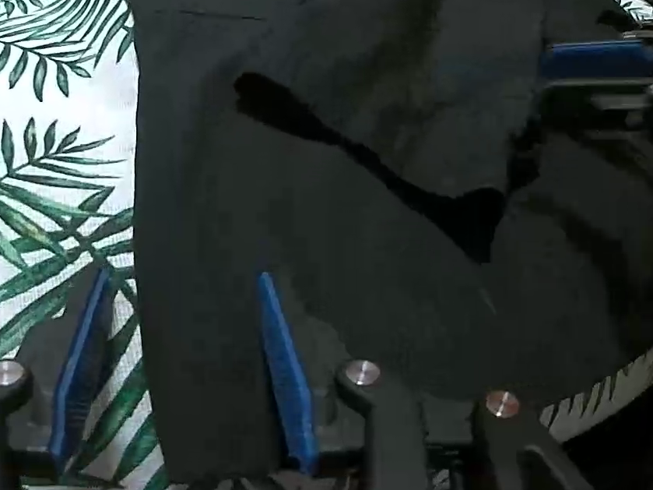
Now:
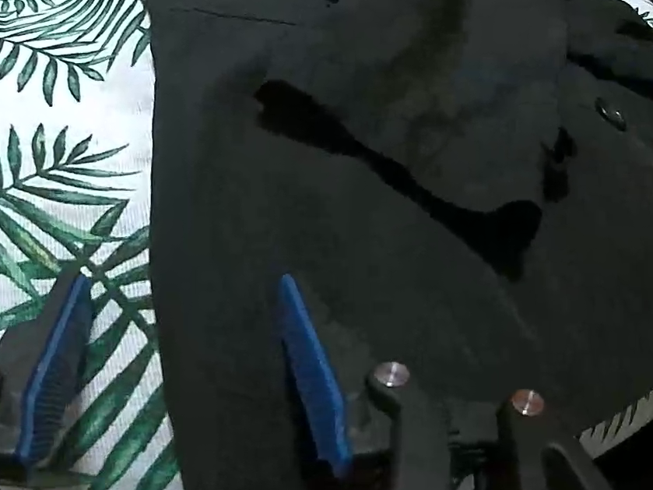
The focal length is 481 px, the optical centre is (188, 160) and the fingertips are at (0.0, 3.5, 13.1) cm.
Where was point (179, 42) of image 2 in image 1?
[165, 44]
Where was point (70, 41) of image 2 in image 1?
[58, 41]
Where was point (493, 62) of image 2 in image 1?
[472, 56]
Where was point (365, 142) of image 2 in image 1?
[342, 133]
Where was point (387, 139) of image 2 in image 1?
[363, 130]
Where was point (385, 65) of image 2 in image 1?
[367, 61]
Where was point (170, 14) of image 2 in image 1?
[155, 16]
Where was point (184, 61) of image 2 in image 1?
[170, 63]
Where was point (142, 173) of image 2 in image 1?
[127, 161]
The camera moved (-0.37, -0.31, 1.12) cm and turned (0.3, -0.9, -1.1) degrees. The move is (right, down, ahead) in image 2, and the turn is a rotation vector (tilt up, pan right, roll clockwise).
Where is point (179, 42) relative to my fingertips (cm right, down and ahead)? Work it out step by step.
Match in image 1: (165, 44)
Lens distortion: small
Corrected for the turn = (165, 44) rotated by (-0.3, 0.9, 1.1) degrees = (175, 46)
Parallax in x = 175 - 179 = -4 px, too small to triangulate
Depth by eye: about 18.7 cm
Right of the camera = (x - centre x) * depth / focal length = (179 - 188) * 18.7 / 481 = -0.3 cm
Down from the camera = (y - centre y) * depth / focal length = (42 - 160) * 18.7 / 481 = -4.6 cm
From the fingertips = (right, down, depth) - fingertips = (-0.3, -4.6, 18.7) - (0.0, 3.5, 13.1) = (-0.3, -8.1, 5.6) cm
If I closed now, would that point be between the fingertips? no
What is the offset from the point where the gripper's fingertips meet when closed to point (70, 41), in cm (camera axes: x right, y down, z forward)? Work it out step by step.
Match in image 1: (58, 41)
Lens distortion: small
Corrected for the turn = (58, 41) rotated by (-0.3, 0.9, 1.1) degrees = (69, 42)
Parallax in x = 69 - 70 = -1 px, too small to triangulate
Depth by eye: about 22.6 cm
Right of the camera: about -5.8 cm
Down from the camera: about -5.8 cm
From the fingertips = (right, down, depth) - fingertips = (-5.8, -5.8, 22.6) - (0.0, 3.5, 13.1) = (-5.8, -9.3, 9.5) cm
If I closed now, would that point be between the fingertips? no
